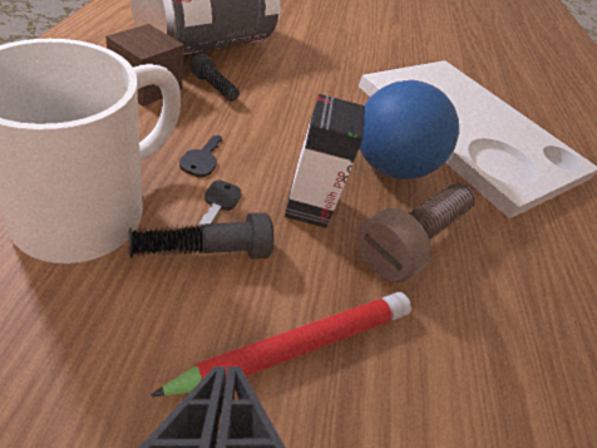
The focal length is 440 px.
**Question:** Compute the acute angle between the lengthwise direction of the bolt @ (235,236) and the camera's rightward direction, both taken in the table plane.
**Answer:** 15 degrees

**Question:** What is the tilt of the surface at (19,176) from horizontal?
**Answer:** 90 degrees

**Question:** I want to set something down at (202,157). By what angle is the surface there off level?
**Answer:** 1 degree

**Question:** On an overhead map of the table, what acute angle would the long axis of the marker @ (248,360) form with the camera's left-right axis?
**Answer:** 27 degrees

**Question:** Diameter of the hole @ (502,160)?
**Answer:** 54 millimetres

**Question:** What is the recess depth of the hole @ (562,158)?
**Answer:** 11 millimetres

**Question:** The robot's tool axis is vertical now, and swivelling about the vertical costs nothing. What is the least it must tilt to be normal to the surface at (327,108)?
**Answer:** 0 degrees

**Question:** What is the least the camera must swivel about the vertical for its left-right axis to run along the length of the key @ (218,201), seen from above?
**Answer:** 73 degrees

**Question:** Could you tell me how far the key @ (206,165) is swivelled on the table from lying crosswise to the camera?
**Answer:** 72 degrees

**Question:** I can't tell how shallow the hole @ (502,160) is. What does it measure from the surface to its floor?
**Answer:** 7 millimetres

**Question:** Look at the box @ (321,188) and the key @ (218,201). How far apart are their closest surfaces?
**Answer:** 29 millimetres

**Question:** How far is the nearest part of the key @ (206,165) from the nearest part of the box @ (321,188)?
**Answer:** 51 millimetres

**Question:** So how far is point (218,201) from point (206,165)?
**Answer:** 32 millimetres

